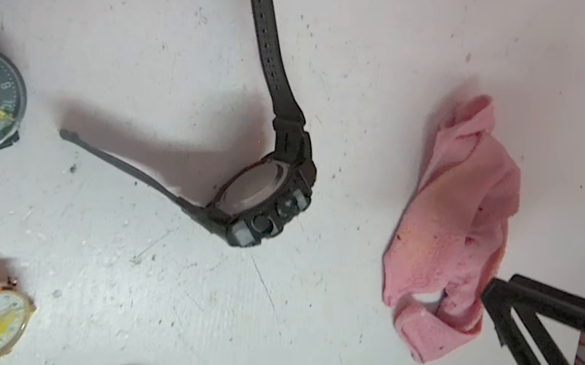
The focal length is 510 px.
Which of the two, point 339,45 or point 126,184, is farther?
point 339,45

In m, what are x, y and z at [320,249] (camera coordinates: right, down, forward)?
(0.016, 0.038, 0.327)

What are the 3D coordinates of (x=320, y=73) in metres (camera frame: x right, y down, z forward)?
(0.015, -0.060, 0.291)

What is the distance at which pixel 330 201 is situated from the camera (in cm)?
32.2

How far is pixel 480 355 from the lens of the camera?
0.499m

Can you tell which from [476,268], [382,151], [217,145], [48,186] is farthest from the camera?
[476,268]

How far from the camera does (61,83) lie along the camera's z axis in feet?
0.655

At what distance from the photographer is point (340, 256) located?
1.120 ft

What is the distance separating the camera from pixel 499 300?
31.5 centimetres

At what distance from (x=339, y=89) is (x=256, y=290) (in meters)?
0.121

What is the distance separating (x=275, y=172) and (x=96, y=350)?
117 mm

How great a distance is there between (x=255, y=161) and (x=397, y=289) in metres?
0.165

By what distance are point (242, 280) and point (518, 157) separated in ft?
0.940

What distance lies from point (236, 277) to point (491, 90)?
0.252 meters

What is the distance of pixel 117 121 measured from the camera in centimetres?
22.0

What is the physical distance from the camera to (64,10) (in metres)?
0.193

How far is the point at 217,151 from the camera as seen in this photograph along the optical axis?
10.19 inches

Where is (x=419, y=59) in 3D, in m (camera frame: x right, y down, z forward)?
(0.083, -0.079, 0.344)

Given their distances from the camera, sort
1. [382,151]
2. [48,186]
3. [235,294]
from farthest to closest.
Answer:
[382,151] > [235,294] > [48,186]

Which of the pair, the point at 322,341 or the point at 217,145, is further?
the point at 322,341

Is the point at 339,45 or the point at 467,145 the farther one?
the point at 467,145

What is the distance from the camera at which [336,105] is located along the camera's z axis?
30.6cm

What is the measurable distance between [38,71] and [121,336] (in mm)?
127
